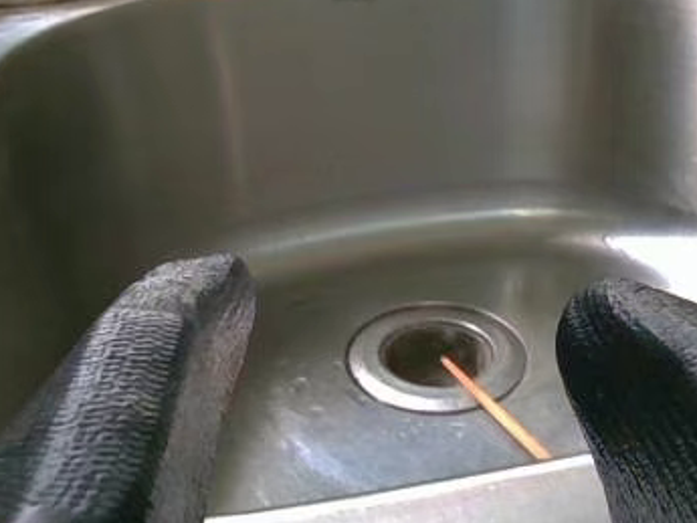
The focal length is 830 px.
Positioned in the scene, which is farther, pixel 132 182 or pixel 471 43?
pixel 471 43

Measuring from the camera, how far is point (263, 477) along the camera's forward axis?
411 millimetres

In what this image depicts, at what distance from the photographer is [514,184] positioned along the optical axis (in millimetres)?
576

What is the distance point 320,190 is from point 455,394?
17.2cm

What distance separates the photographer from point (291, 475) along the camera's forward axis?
0.413 m

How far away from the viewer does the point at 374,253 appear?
56.0cm

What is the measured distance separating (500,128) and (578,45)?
75 millimetres

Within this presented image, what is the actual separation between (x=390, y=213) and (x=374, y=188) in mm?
20

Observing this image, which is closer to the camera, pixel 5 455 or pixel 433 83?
pixel 5 455

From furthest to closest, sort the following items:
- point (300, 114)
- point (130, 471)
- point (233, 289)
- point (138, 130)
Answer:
1. point (300, 114)
2. point (138, 130)
3. point (233, 289)
4. point (130, 471)

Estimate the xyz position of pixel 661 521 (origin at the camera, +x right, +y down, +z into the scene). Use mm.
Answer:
(30, 25, 80)

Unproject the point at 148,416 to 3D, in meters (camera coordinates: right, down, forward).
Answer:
(-0.016, 0.012, 0.066)

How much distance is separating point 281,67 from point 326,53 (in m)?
0.030

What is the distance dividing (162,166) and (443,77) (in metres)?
0.192

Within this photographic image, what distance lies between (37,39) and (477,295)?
29.9 cm

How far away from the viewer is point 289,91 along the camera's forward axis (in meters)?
0.520

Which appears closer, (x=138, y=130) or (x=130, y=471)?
(x=130, y=471)

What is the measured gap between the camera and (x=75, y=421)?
0.213ft

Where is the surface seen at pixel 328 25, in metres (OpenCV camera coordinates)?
(-0.013, -0.148, 0.510)

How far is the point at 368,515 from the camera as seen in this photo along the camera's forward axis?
0.389 ft

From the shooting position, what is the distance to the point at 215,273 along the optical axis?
3.83 inches

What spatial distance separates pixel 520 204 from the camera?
0.576 meters

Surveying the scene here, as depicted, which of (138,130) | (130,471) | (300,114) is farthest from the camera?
(300,114)
